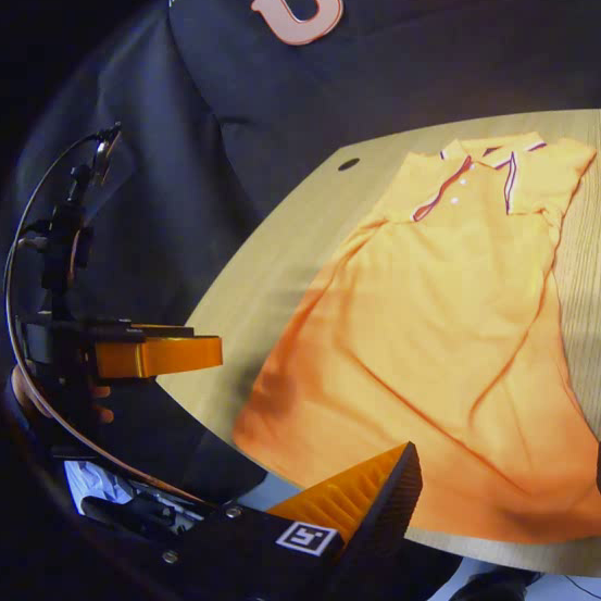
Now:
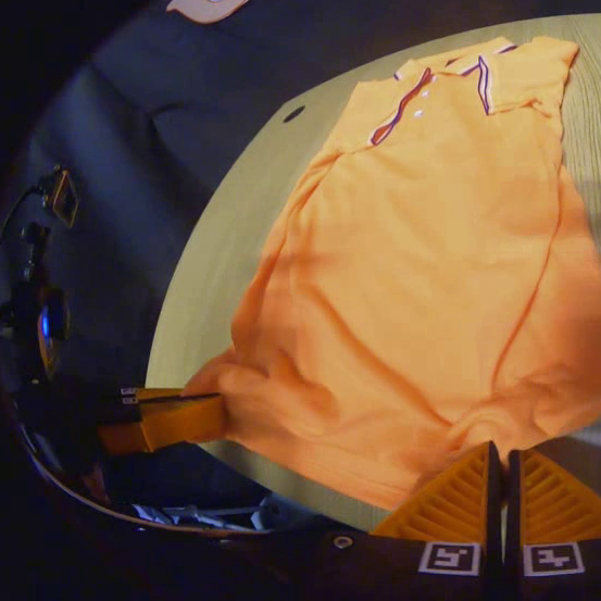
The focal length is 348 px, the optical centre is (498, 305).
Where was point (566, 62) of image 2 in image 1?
[579, 170]
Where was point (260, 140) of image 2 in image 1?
[314, 180]
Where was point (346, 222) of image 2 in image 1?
[383, 283]
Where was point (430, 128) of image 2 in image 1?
[461, 218]
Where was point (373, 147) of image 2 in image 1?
[413, 222]
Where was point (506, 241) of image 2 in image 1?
[497, 323]
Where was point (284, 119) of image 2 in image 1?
[338, 166]
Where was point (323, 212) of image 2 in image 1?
[365, 268]
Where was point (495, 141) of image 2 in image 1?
[506, 241]
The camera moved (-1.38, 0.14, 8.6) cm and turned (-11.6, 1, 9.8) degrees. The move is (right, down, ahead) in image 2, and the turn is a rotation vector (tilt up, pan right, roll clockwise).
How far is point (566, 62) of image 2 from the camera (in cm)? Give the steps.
Same point in image 1: (579, 170)
Lens distortion: too large to triangulate
Depth ≈ 27.5 cm
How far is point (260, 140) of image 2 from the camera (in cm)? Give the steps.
Same point in image 1: (314, 180)
Lens distortion: too large to triangulate
Depth ≈ 48.2 cm
